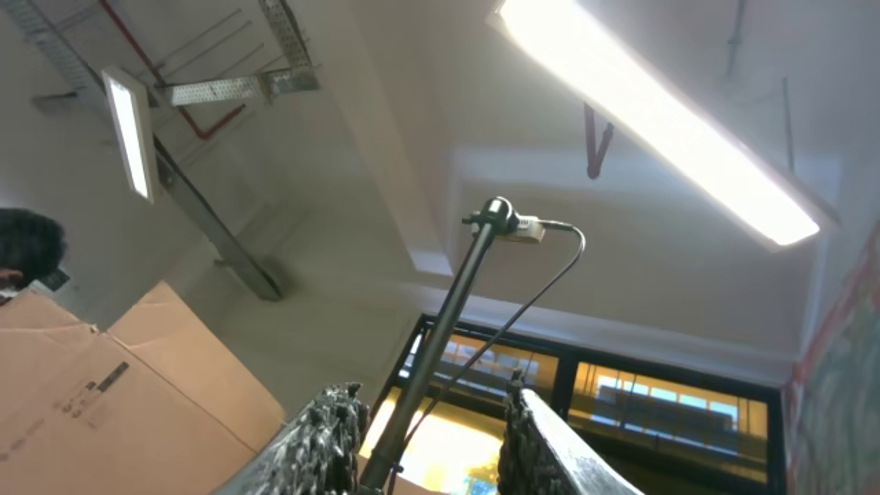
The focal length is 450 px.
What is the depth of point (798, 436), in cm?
215.5
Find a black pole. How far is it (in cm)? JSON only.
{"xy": [389, 446], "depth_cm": 34.0}
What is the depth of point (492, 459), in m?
3.016
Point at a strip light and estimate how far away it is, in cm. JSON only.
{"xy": [552, 26], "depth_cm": 128.1}
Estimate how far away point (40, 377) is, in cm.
80.9
